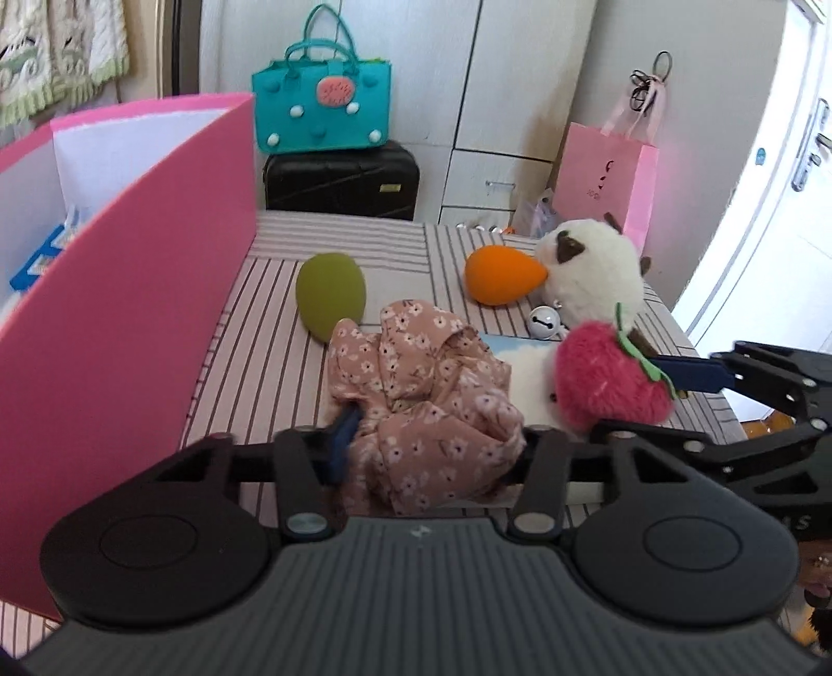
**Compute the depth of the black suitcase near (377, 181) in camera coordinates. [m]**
approximately 0.789 meters

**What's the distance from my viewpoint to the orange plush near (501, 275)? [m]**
approximately 0.232 meters

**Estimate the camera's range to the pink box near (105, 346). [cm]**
approximately 8.8 centimeters

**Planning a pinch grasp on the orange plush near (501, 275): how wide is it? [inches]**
approximately 1.9 inches

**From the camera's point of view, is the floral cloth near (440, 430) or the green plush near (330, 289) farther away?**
the green plush

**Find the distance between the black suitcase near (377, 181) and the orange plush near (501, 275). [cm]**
approximately 63.4 centimeters

